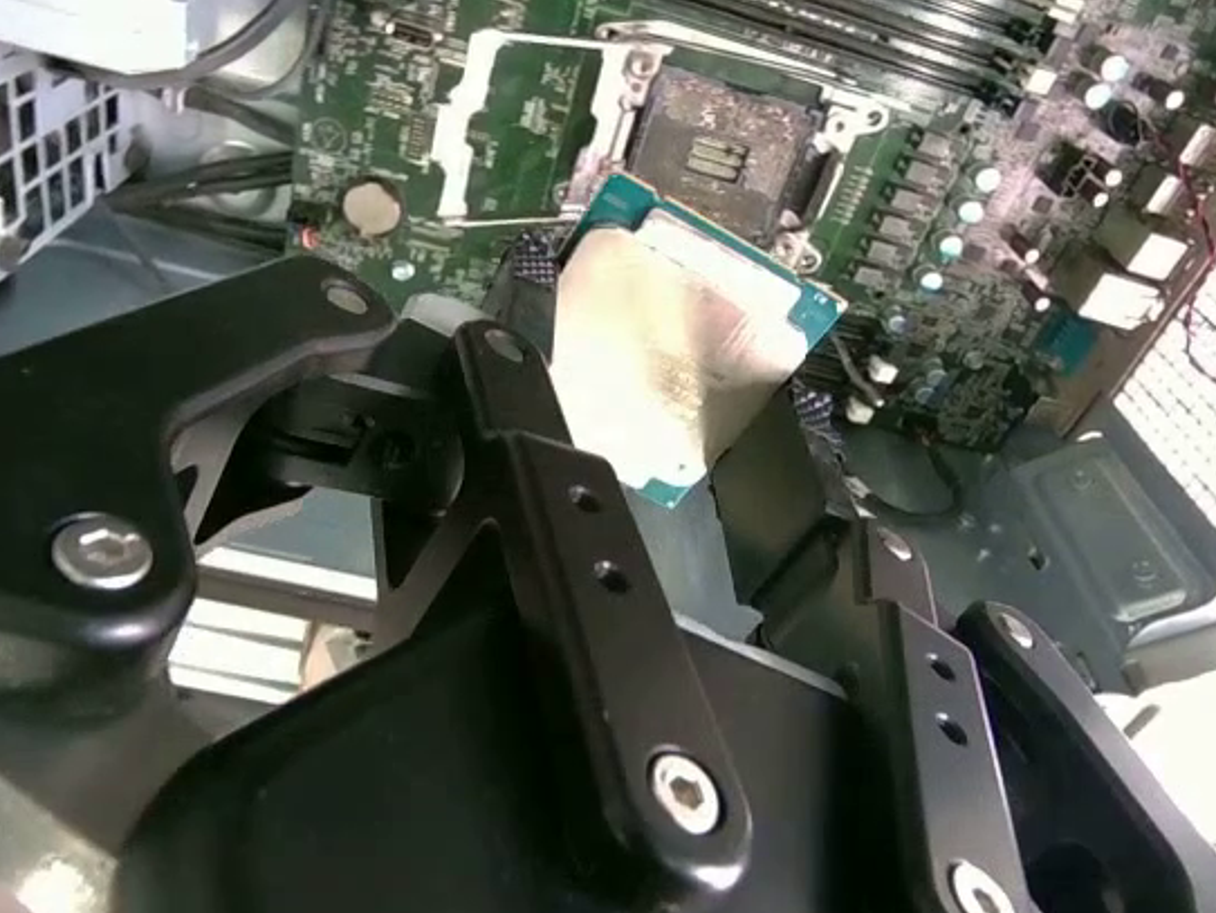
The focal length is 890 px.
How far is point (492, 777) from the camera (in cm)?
6.4
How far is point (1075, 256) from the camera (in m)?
0.322
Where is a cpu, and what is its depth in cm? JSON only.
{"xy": [669, 348], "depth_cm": 14.6}
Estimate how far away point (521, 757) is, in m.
0.067
